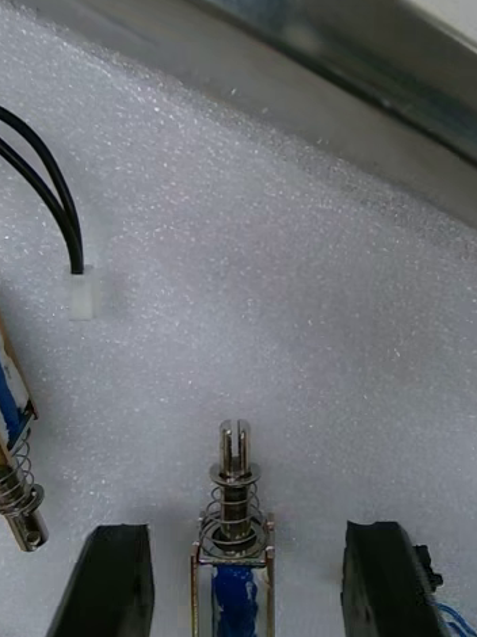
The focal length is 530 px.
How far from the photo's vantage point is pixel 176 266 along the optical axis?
95 mm

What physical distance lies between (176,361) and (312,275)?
0.03m

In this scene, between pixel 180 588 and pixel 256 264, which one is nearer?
pixel 256 264

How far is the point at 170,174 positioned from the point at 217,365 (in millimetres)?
36

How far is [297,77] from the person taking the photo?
0.213ft

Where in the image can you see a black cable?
[23, 171]

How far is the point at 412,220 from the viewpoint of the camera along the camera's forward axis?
94 millimetres

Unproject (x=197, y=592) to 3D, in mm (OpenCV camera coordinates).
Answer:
(-8, 51, 102)

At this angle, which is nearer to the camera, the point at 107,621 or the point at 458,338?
the point at 107,621

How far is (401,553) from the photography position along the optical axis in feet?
0.30

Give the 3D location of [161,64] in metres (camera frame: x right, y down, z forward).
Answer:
(-0.012, -0.040, 0.082)

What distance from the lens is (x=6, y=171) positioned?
88 mm

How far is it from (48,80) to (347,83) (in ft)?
0.16

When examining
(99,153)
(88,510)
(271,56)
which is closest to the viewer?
(271,56)

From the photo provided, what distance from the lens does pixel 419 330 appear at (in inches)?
3.97

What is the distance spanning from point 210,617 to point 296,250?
0.231ft

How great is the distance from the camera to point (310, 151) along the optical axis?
0.295 ft

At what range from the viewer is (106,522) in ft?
0.37
